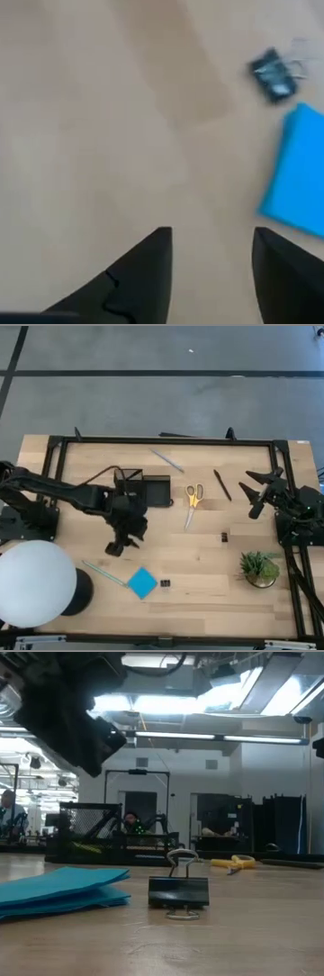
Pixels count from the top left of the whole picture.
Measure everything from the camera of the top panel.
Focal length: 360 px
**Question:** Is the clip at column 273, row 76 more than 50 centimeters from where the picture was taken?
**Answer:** No

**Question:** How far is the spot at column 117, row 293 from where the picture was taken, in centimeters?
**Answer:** 6.4 centimeters

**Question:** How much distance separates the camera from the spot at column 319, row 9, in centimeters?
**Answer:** 27.4 centimeters

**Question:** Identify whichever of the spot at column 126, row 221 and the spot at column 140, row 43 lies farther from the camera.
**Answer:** The spot at column 140, row 43

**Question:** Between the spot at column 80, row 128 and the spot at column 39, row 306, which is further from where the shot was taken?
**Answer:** The spot at column 80, row 128

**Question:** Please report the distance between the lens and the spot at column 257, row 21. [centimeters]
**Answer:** 26.4 centimeters

